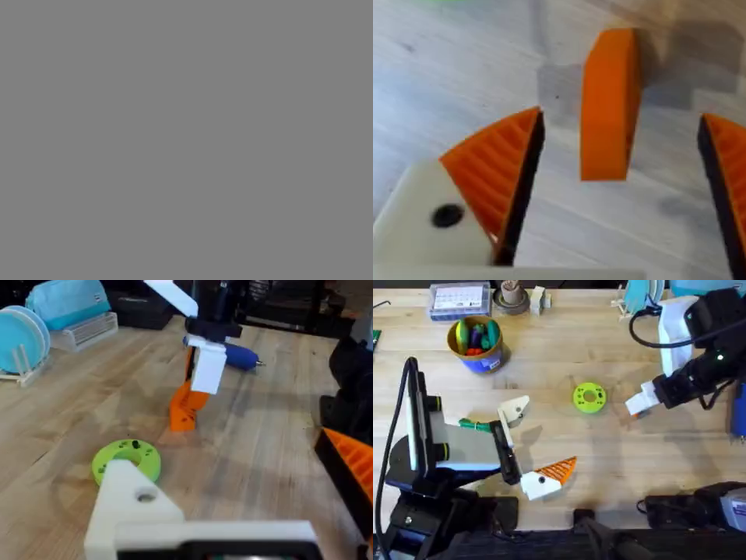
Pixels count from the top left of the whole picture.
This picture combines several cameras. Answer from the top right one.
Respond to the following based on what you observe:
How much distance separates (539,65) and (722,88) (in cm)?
11.0

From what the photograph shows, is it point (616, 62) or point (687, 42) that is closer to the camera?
point (616, 62)

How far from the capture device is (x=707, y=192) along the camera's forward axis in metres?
0.264

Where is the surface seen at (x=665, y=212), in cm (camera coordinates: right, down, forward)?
(7.4, 5.1, 28.2)

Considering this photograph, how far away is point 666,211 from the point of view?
281mm

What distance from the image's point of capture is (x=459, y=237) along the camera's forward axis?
140mm

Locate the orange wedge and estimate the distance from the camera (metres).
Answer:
[608, 103], 0.176 metres

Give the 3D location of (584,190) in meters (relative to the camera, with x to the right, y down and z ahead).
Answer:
(0.018, 0.035, 0.289)

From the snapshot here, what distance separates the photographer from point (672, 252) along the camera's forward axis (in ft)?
0.980

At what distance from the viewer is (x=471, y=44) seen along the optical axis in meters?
0.254

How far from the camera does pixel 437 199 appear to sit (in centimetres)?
15.9

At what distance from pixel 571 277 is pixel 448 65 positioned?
0.607 ft

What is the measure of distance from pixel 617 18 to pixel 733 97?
81mm

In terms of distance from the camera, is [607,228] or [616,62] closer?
[616,62]

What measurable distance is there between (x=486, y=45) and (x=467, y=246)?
147 mm

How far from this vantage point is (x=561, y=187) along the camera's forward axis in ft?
0.960

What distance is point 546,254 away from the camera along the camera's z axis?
1.084ft
